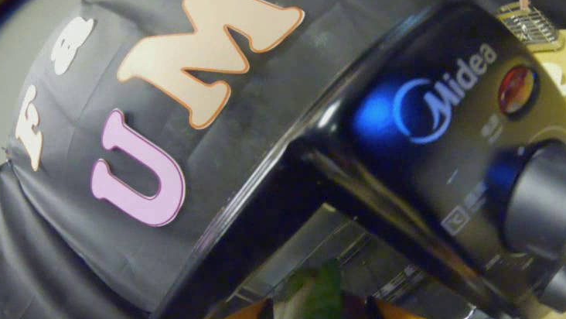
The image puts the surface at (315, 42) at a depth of 19 in.
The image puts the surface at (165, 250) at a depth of 26 in.
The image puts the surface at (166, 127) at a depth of 22 in.
